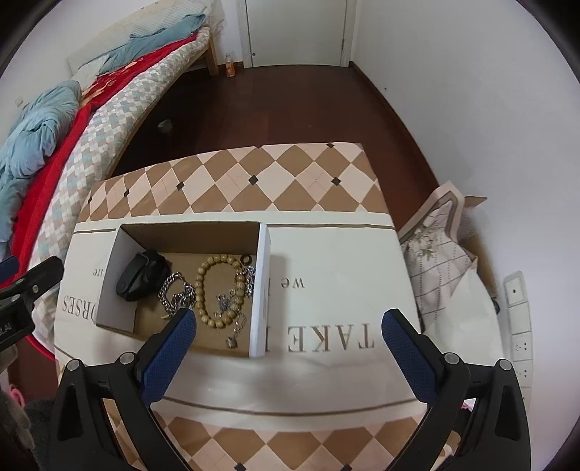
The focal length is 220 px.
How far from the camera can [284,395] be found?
19.6cm

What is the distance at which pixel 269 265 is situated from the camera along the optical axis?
25.9cm

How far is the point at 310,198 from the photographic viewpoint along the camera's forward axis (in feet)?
0.979

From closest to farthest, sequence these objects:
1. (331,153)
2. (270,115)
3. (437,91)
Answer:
(331,153)
(437,91)
(270,115)

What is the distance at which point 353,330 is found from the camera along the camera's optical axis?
0.225 m

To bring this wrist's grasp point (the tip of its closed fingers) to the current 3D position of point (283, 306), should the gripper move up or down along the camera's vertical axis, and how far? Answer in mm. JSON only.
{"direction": "down", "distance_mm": 29}

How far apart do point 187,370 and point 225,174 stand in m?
0.275

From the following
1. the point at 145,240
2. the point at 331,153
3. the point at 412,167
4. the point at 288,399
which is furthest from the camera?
the point at 412,167

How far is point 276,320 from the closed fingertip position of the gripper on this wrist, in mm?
112

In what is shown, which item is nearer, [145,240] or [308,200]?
[145,240]

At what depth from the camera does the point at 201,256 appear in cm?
26.3

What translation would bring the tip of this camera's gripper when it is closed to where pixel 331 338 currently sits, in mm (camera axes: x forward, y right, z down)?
(93, 45, 62)

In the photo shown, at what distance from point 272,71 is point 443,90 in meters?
1.405

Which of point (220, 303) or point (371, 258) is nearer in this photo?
point (220, 303)

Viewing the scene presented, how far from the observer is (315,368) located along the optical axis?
0.208 meters

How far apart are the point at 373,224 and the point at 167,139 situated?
1272 millimetres

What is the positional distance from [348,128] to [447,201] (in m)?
0.794

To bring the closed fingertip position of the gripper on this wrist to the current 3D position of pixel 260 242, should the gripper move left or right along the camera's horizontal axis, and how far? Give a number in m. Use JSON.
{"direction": "left", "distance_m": 0.025}

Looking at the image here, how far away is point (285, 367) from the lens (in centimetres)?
20.9

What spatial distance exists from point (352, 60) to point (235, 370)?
225.6cm

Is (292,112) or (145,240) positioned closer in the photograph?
(145,240)

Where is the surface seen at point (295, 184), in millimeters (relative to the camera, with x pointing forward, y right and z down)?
(309, 10, -88)

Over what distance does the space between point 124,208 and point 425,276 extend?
0.675 m

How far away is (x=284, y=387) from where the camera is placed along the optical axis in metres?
0.200

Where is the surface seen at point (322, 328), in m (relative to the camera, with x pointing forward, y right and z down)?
(0.227, 0.036, 0.088)

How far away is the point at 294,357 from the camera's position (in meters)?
0.214

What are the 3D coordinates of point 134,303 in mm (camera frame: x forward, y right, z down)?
(228, -195, 72)
